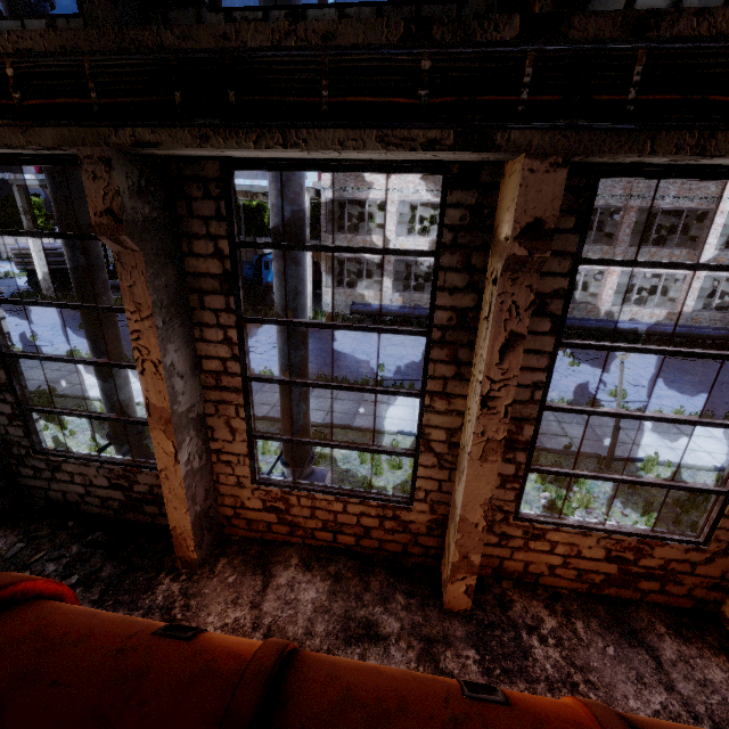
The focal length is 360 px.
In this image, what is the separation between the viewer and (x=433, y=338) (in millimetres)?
5086

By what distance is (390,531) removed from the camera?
6.45m

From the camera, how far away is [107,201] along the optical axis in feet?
13.3

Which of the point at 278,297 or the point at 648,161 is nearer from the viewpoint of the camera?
the point at 648,161

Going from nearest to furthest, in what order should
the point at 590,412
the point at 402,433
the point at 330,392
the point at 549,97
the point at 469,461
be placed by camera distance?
1. the point at 549,97
2. the point at 469,461
3. the point at 590,412
4. the point at 402,433
5. the point at 330,392

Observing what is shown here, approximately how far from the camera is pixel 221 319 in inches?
216

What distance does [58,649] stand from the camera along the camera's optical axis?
3.30 m

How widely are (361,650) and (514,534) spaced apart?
2.96 metres

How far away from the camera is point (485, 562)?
636 centimetres

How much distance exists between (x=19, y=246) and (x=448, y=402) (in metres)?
36.5

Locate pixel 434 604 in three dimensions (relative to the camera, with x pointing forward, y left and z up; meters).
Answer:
(5.87, -1.13, -3.86)

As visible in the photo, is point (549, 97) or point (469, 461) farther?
point (469, 461)

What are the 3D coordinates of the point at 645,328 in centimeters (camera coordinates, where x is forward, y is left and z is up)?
(2077, -1600, 204)

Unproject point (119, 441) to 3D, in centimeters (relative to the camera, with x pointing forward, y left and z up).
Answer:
(791, 533, -167)

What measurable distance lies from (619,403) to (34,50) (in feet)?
41.1

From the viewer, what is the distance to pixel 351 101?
11.1ft

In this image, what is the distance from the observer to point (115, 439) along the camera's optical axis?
793cm

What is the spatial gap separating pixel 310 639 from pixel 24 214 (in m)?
33.0

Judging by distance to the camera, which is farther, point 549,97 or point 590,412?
point 590,412

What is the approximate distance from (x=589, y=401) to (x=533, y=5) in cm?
1331

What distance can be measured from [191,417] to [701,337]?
26281 mm

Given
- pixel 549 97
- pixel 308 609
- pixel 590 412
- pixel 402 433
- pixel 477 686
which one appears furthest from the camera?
pixel 402 433

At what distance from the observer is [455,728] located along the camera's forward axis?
2.89 m
